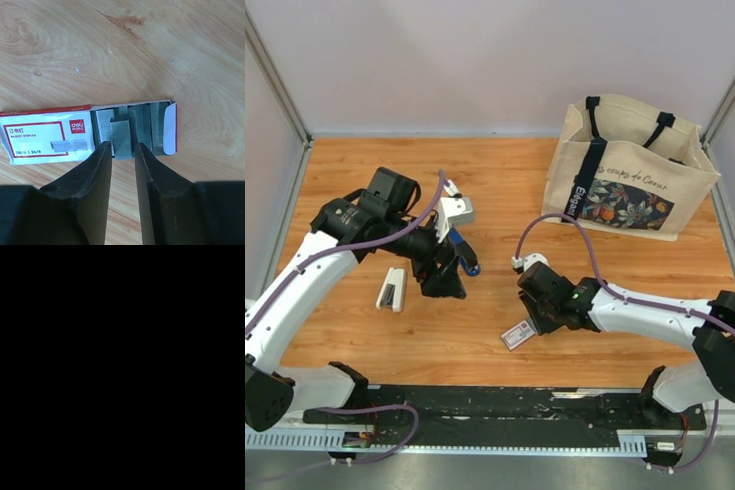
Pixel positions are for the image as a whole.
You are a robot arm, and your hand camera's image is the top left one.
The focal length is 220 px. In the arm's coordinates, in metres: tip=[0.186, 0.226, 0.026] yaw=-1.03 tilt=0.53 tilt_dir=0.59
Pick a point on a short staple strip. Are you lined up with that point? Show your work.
Short staple strip: at (120, 134)
Going straight down, the gripper lands at: (124, 142)
Error right in the image ≈ -0.003 m
Error up in the image ≈ 0.007 m
Image right, in the arm's axes = (cos(yaw), sin(yaw)) = (cos(-1.03), sin(-1.03)) = (0.515, -0.857)
Image up, in the arm's axes = (-sin(yaw), cos(yaw)) = (0.857, 0.515)
Move = error right × image right + error up × image up = -0.003 × (0.515, -0.857) + 0.007 × (0.857, 0.515) = (0.004, 0.006) m
Goal = tip + move = (0.186, 0.226) + (0.004, 0.006) = (0.190, 0.232) m
Distance to move = √(0.004² + 0.006²) = 0.007 m
Lined up (within 0.02 m)? 0.007 < 0.02, so yes
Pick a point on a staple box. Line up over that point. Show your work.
Staple box: at (44, 138)
Going straight down, the gripper lands at: (124, 142)
Error right in the image ≈ -0.057 m
Error up in the image ≈ 0.003 m
Image right, in the arm's axes = (cos(yaw), sin(yaw)) = (cos(-1.03), sin(-1.03)) = (0.515, -0.857)
Image up, in the arm's axes = (-sin(yaw), cos(yaw)) = (0.857, 0.515)
Move = error right × image right + error up × image up = -0.057 × (0.515, -0.857) + 0.003 × (0.857, 0.515) = (-0.027, 0.050) m
Goal = tip + move = (0.186, 0.226) + (-0.027, 0.050) = (0.159, 0.276) m
Distance to move = √((-0.027)² + 0.050²) = 0.057 m
Lined up before moving (within 0.02 m)? 0.057 ≥ 0.02, so no
